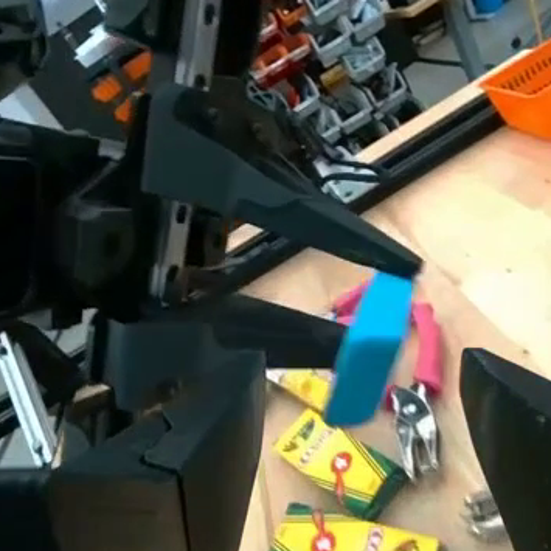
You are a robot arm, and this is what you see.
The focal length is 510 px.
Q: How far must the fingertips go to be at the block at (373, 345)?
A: 0.4 inches
